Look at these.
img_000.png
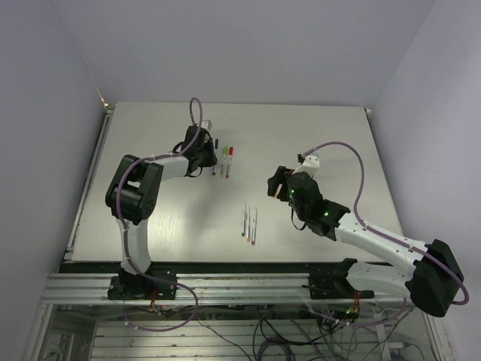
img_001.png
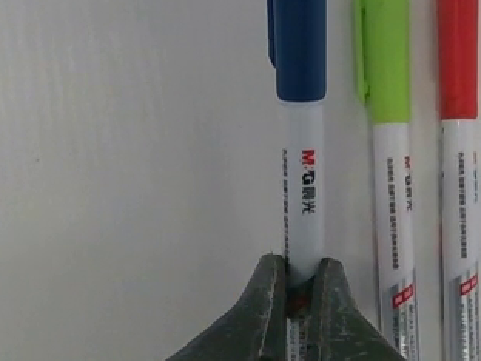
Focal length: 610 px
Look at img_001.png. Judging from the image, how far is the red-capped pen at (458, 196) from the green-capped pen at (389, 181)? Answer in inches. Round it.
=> Roughly 1 in.
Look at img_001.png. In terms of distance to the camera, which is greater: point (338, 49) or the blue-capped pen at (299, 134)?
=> Point (338, 49).
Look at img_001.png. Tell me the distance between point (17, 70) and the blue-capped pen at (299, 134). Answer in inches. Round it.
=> Roughly 3 in.
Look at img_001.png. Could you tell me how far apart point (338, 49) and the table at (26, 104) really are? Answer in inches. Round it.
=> Roughly 3 in.
